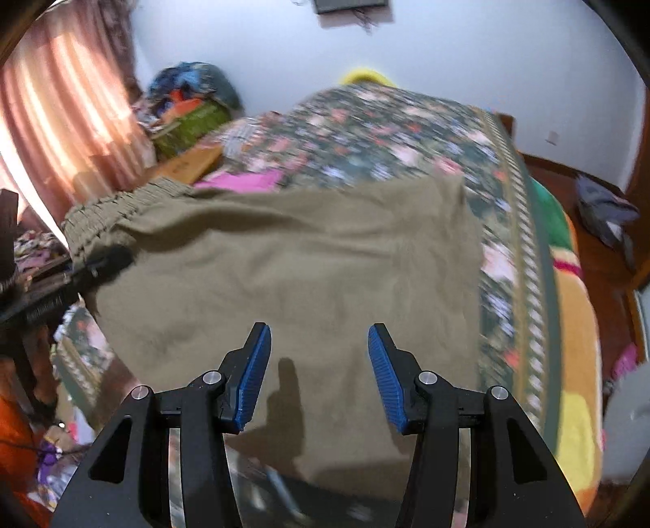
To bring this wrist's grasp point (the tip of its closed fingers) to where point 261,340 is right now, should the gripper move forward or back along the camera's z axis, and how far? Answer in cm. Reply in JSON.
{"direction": "back", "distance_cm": 2.8}

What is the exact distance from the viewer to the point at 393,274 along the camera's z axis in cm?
19.9

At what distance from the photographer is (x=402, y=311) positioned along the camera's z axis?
0.179 metres

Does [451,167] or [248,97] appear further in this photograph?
[248,97]

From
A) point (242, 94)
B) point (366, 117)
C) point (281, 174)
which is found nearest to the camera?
point (281, 174)

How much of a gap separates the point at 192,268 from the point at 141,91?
227.2cm

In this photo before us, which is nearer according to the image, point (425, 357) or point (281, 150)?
point (425, 357)

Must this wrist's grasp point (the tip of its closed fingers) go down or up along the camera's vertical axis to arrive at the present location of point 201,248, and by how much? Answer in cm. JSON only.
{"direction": "up", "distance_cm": 5.4}

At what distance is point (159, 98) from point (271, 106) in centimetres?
83.4

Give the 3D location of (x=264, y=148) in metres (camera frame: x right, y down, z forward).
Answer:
(-0.140, -0.317, 0.595)

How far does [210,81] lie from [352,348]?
5.929 ft

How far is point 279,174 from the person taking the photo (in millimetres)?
428

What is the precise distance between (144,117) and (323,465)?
2.128m

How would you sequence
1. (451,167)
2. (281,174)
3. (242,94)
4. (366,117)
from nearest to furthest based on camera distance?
(451,167)
(281,174)
(366,117)
(242,94)

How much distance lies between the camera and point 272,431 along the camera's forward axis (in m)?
0.121

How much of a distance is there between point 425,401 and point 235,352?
72 mm

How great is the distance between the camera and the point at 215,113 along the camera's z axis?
1.405 metres

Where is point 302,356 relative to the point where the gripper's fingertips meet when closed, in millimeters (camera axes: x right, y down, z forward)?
(-10, 18, 22)

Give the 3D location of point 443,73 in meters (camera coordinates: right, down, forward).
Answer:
(0.716, -1.114, 0.956)

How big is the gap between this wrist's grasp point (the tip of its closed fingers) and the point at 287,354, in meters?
0.035

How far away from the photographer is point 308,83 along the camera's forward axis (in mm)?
1266

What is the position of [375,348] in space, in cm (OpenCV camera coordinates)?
(2.5, 3.4, 10.3)

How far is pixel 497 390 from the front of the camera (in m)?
0.061

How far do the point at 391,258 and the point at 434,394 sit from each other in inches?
6.06

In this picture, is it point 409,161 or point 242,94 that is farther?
point 242,94

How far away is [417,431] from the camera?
6.1 cm

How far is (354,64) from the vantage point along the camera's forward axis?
109.1cm
